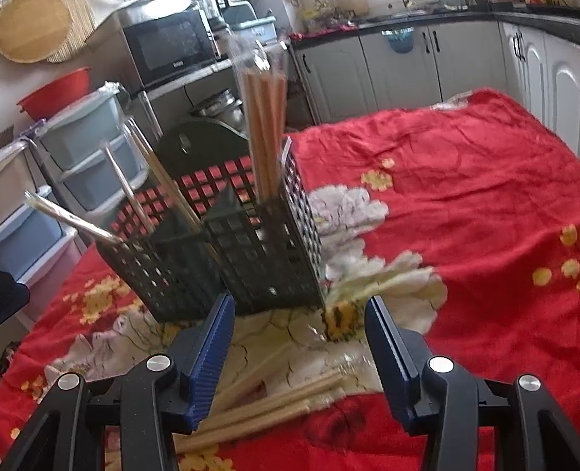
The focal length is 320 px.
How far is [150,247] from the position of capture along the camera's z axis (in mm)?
230

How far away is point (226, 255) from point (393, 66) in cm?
177.9

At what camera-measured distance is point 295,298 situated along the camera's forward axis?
0.815ft

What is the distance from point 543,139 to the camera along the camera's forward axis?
0.30m

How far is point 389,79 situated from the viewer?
1.63 m

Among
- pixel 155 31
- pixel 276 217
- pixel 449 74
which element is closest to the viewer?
pixel 276 217

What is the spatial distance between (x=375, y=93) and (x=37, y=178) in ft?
5.84

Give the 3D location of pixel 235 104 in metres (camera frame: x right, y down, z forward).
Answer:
(-0.249, -0.594, 1.338)

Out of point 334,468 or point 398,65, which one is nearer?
point 334,468

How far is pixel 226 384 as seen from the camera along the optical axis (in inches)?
8.60

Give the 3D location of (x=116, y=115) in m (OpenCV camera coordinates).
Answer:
(-0.596, -0.402, 0.901)

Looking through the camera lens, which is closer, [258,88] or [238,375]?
[258,88]

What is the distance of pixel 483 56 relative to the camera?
1273mm

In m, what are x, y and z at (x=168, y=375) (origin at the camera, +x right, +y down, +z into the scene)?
(-0.032, 0.037, 0.073)

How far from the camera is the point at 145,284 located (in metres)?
0.26

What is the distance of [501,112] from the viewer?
1.298ft

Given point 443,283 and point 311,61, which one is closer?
point 443,283

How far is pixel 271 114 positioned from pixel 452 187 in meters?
0.24

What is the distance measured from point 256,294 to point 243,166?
10.6cm

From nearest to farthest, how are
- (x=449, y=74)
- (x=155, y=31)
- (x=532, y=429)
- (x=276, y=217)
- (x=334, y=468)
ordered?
(x=532, y=429), (x=334, y=468), (x=276, y=217), (x=155, y=31), (x=449, y=74)

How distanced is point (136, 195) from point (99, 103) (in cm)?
80.0

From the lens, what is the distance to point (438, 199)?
0.30 metres

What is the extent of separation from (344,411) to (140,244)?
0.627 feet
